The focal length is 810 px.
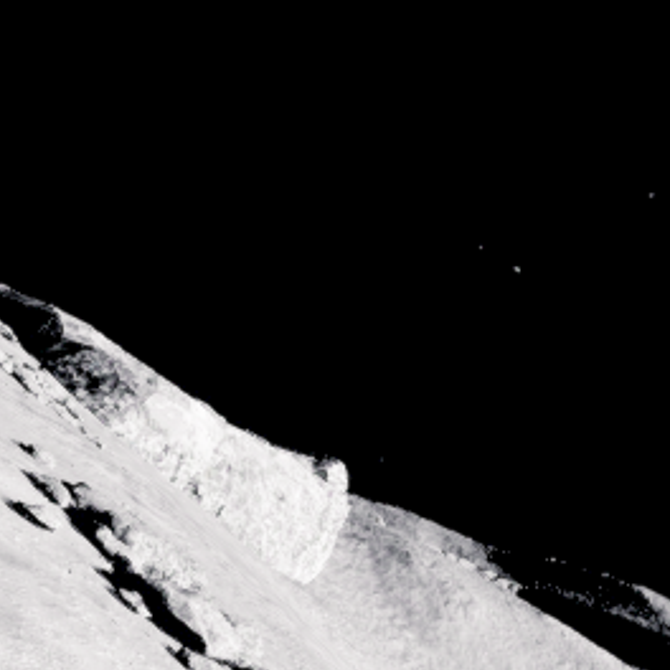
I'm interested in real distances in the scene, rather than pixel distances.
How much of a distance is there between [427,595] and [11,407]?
52684 millimetres

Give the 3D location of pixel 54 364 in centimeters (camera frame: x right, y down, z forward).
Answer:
(-1178, 174, 3934)

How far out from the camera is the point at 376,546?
232 ft

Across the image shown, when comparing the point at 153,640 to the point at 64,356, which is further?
the point at 64,356

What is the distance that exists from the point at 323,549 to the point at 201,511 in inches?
531

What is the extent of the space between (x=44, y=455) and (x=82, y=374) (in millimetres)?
24808

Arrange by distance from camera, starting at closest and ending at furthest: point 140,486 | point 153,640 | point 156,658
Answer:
point 156,658 < point 153,640 < point 140,486

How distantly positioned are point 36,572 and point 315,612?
37.2 metres

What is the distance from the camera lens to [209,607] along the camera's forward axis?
37.0 feet

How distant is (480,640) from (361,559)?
38.7ft

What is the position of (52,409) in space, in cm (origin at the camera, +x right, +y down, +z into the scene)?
(-776, 243, 2546)

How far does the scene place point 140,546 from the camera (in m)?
12.8

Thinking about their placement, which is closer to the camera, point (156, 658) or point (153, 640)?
point (156, 658)

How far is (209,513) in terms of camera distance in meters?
42.6

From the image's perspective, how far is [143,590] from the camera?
35.5 ft

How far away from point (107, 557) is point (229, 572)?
1109 centimetres

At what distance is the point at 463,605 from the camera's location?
223 ft

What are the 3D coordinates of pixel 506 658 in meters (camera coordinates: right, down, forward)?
(13.98, 26.77, 62.42)

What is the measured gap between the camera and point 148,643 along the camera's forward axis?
952cm

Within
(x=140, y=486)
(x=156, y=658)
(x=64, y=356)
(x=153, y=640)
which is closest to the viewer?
(x=156, y=658)

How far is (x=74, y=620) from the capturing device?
8313mm

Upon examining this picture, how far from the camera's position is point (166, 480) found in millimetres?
38200

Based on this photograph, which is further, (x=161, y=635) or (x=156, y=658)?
(x=161, y=635)
